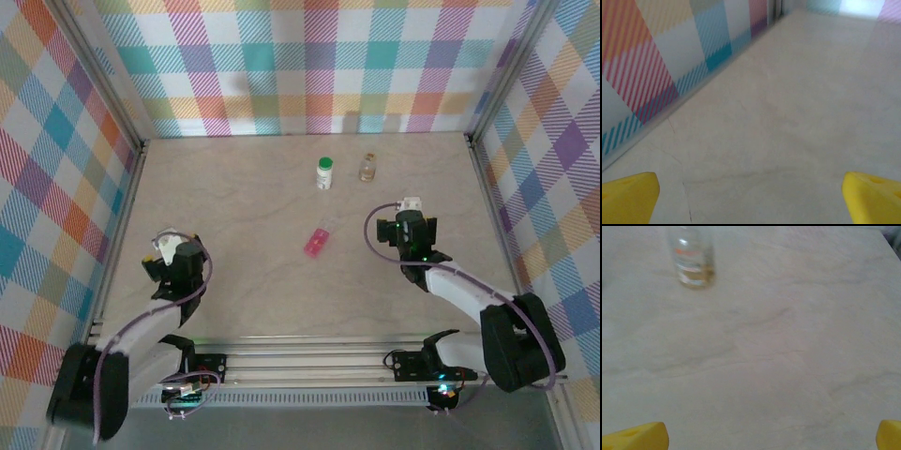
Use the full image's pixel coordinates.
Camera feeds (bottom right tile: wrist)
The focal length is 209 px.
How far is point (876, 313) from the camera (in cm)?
30.4
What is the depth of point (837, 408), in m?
0.22
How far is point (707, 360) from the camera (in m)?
0.23
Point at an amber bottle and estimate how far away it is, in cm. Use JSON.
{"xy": [693, 258], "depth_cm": 24.2}
